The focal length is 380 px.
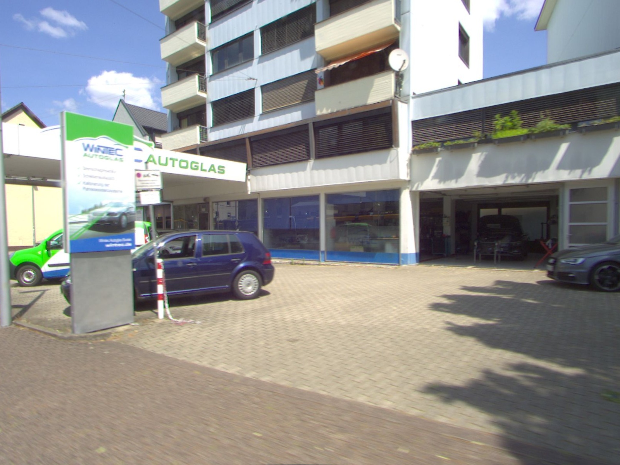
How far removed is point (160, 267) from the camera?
627 centimetres

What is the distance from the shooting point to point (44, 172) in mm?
16087

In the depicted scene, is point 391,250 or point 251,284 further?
point 391,250

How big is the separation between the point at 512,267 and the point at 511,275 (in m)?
2.24

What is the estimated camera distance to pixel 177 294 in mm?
7108

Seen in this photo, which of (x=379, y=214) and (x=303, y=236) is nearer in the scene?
(x=303, y=236)

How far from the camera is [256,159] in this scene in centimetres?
1778

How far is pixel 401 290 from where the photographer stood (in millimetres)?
8637

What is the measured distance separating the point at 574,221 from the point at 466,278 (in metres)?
4.09

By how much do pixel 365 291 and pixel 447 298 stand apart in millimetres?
1761

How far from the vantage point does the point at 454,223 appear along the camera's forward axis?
61.0 feet

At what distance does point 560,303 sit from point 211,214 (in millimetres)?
17012

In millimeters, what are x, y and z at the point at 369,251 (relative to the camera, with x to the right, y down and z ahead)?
(2375, 749, 15390)

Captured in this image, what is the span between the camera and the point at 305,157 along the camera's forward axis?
52.6ft

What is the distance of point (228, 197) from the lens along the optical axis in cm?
1985

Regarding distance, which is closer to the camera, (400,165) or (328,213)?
(400,165)

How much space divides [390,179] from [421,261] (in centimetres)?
376

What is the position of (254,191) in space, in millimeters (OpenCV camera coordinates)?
(-2638, -1861, 17837)

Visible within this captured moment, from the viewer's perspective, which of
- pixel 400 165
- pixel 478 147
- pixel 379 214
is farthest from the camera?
pixel 379 214

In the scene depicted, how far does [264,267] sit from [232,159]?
11.9 metres

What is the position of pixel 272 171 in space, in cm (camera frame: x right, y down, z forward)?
(-167, -261, 1703)

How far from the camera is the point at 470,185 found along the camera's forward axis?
1282 centimetres

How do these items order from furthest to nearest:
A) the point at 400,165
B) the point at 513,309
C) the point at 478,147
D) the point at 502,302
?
the point at 400,165
the point at 478,147
the point at 502,302
the point at 513,309
